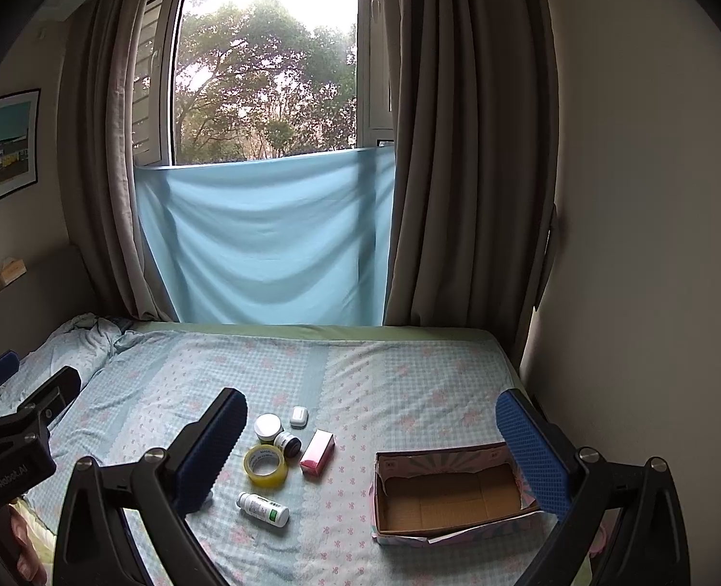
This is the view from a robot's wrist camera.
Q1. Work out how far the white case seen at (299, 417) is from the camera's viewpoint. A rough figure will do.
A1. 69 cm.

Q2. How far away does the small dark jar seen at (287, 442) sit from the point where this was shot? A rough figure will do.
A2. 59 cm.

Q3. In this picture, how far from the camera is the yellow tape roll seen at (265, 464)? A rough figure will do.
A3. 58 cm.

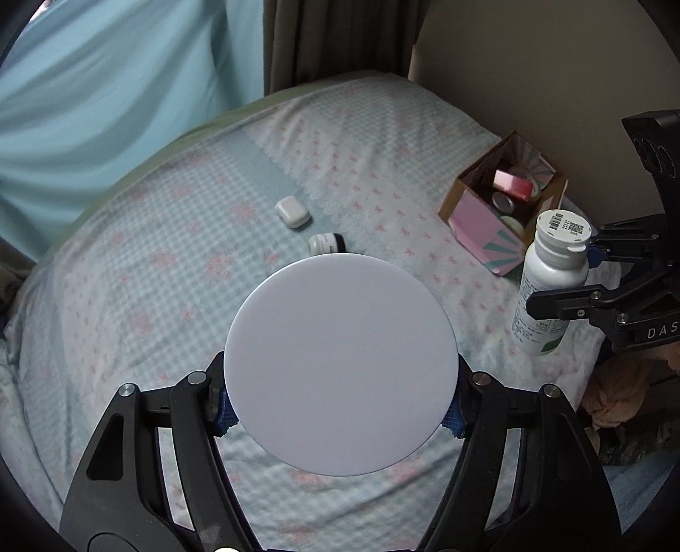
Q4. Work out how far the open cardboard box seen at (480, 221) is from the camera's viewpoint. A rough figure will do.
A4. 37 cm.

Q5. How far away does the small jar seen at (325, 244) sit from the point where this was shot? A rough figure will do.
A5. 36 cm.

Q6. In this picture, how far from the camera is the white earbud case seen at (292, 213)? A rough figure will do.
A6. 42 cm.

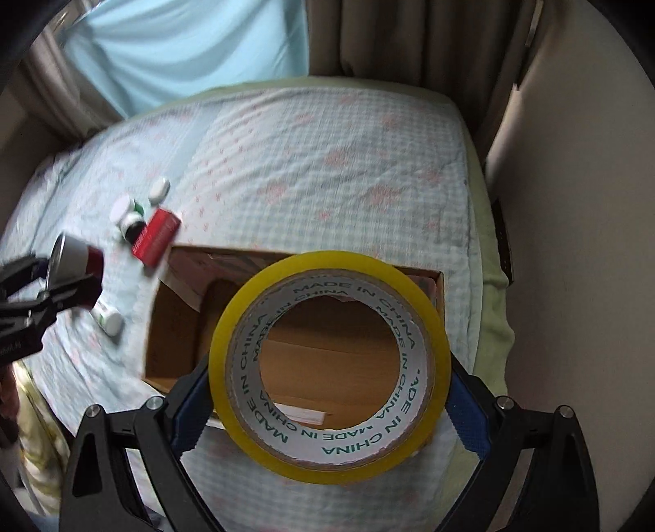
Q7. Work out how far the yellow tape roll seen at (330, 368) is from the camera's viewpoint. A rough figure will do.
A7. 30 cm.

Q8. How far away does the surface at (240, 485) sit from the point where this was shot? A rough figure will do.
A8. 25 cm.

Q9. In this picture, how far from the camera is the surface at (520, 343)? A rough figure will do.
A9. 41 cm.

